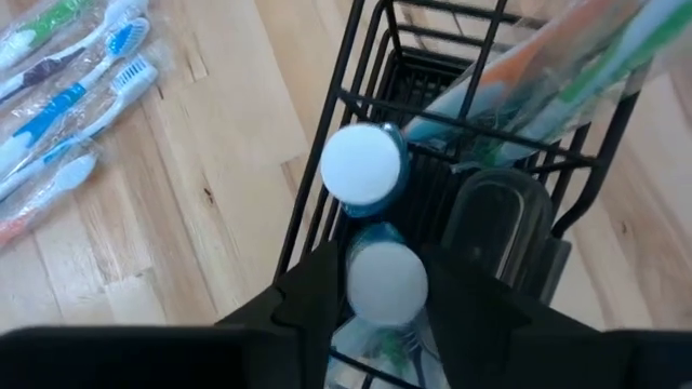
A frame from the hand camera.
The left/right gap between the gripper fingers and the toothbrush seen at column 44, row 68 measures 21.7 cm to the left.
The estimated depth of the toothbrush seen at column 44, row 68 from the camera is 23.8 cm.
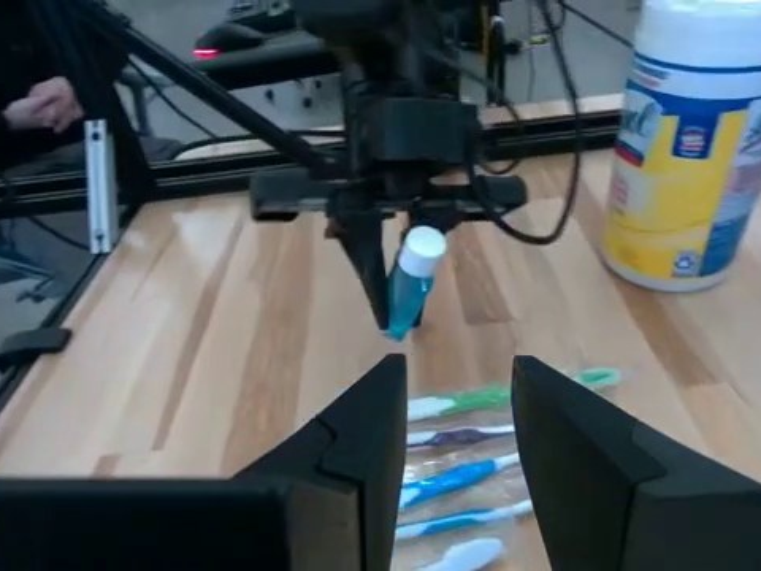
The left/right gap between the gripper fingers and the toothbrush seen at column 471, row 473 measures 2.5 cm to the right.
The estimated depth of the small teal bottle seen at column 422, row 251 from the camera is 28.6 cm.
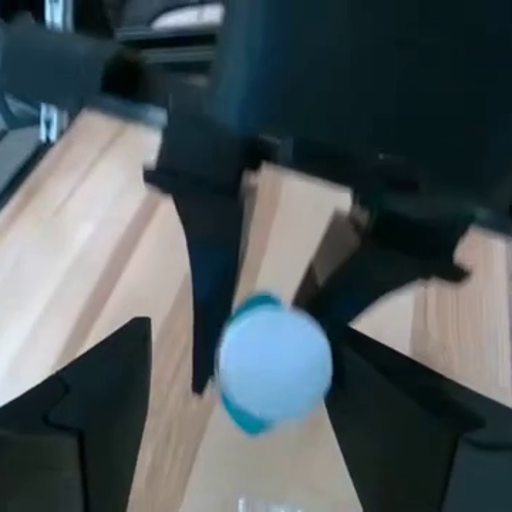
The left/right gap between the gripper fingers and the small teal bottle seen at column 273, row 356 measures 0.6 cm to the right.
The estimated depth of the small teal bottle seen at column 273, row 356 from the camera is 9.1 cm.
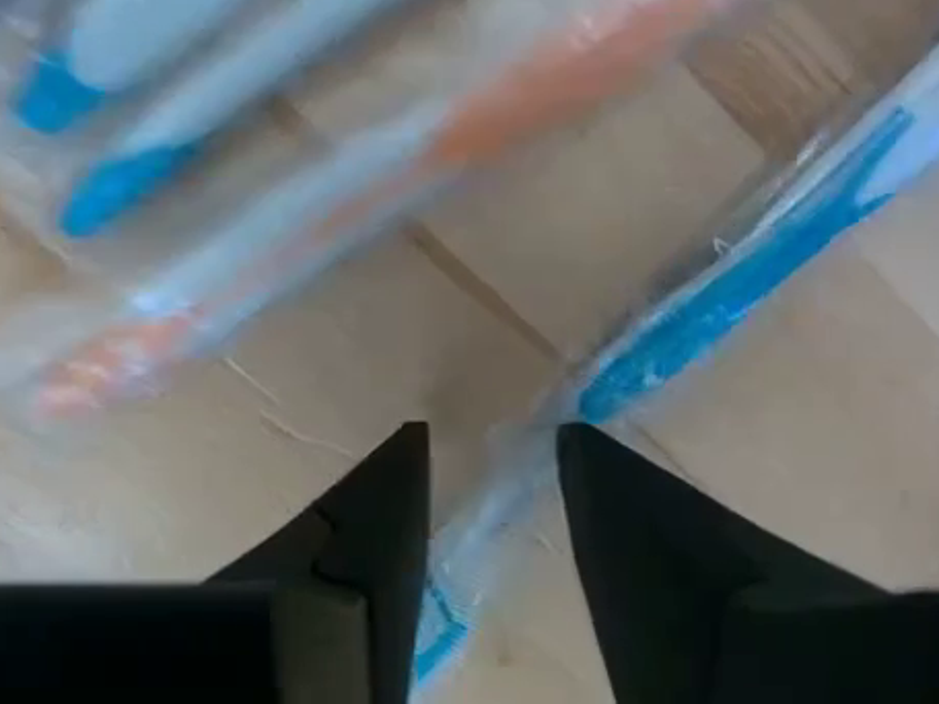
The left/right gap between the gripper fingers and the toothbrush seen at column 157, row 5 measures 4.6 cm to the left.
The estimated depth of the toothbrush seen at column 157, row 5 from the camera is 8.5 cm.
